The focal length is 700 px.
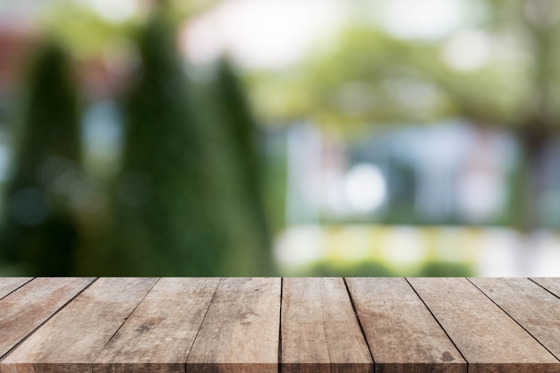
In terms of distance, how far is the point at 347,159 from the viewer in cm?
904

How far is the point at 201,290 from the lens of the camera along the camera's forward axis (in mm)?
1414

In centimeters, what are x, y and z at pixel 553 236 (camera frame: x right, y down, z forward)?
(319, 58, 815)

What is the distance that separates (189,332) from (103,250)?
303cm

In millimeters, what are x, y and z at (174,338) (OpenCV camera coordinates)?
(-164, 237, 1089)

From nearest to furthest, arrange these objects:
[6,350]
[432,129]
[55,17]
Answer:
1. [6,350]
2. [55,17]
3. [432,129]

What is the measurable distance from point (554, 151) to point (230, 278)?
19.5 ft

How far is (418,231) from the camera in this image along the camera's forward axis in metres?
8.40

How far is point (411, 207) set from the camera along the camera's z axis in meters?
8.58

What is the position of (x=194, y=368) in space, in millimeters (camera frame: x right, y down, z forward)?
(-120, 255, 981)

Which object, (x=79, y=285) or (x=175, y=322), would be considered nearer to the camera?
(x=175, y=322)

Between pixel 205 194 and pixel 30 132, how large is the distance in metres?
1.74

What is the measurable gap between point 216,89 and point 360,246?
3348 millimetres

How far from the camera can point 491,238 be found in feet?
27.0

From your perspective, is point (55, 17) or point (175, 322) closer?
point (175, 322)

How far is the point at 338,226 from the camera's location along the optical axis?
8.28m

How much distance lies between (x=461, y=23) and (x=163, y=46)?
4.00 m

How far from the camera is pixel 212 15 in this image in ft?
21.0

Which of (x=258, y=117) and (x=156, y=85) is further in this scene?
(x=258, y=117)

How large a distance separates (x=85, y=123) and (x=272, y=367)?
489cm

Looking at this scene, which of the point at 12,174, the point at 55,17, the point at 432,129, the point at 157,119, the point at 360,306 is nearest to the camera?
the point at 360,306

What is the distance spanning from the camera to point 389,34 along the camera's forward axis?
6.99m

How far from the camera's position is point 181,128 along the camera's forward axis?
4.25 metres
